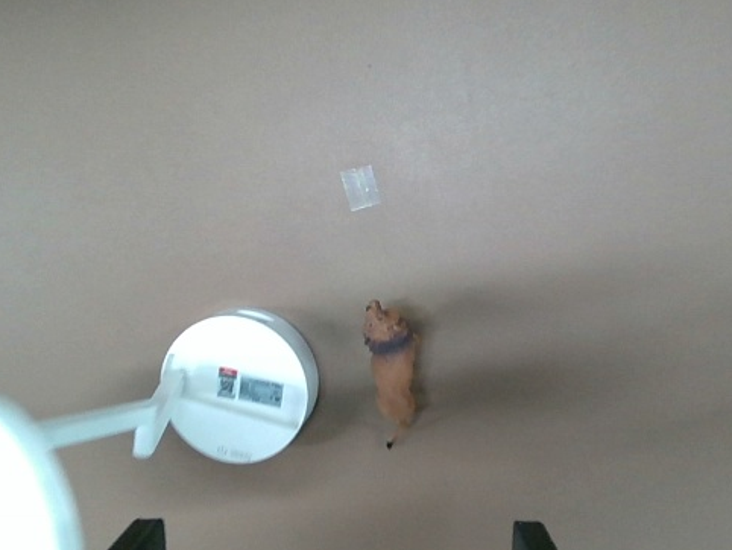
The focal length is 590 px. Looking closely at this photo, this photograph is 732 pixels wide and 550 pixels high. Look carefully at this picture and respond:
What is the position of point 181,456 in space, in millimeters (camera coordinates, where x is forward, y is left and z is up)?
(494, 157, -155)

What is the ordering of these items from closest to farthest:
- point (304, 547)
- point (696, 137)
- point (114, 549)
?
point (114, 549) → point (696, 137) → point (304, 547)

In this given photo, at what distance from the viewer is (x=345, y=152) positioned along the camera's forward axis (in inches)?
17.39

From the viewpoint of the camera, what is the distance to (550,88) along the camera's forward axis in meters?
0.42

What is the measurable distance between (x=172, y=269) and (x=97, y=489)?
21.4 centimetres

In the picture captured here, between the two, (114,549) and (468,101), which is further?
(468,101)

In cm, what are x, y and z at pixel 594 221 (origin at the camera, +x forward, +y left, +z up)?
(42.2, -16.5, 3.8)

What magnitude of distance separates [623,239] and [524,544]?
0.34 metres

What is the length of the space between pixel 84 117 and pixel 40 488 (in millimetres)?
331

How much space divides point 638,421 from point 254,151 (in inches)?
14.01

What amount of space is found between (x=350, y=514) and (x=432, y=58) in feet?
1.19

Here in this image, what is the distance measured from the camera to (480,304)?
1.449 ft

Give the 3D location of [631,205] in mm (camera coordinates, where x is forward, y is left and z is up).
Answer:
(417, -189, 49)

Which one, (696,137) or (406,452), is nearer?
(696,137)

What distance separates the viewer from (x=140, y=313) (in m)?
0.48

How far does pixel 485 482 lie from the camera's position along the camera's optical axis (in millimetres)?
458

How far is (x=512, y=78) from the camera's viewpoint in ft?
1.37

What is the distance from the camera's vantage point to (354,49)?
431 millimetres

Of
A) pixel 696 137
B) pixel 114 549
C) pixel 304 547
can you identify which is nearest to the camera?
pixel 114 549

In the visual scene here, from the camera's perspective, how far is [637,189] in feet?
1.36

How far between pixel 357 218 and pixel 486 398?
0.17 metres

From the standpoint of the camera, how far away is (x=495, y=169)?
1.404ft

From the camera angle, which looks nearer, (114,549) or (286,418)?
(114,549)
